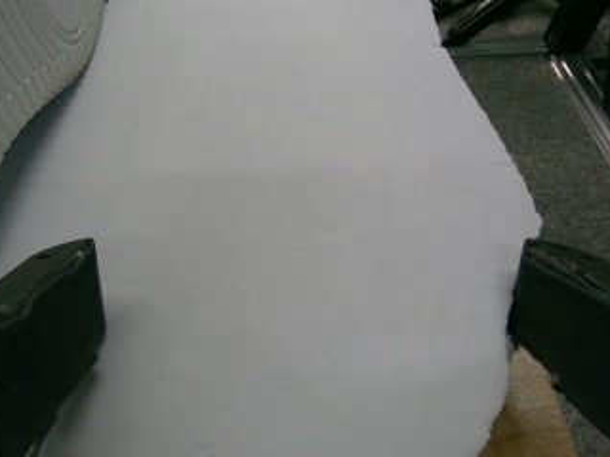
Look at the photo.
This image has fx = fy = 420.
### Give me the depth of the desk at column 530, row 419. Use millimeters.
About 101 millimeters

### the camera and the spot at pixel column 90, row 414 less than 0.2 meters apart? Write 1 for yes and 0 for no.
1

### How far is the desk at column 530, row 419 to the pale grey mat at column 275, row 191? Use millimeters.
About 84 millimeters

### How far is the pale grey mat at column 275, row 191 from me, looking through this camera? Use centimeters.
About 11.8 centimeters

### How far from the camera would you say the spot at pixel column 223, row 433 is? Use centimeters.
About 8.3 centimeters

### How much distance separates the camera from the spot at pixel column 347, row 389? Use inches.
About 3.5 inches

